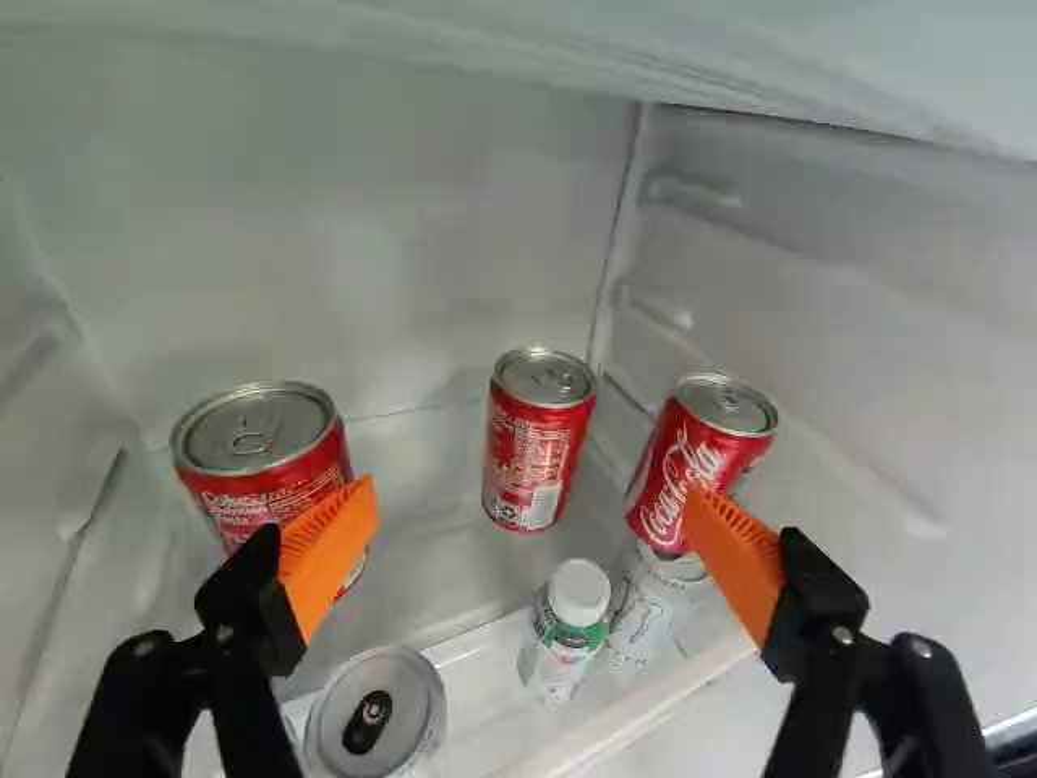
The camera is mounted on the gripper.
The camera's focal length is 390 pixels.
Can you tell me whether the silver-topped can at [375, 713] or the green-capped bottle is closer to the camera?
the silver-topped can
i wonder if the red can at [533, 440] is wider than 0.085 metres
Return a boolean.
false
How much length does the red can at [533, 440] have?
0.104 metres
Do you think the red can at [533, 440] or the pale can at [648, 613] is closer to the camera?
the red can
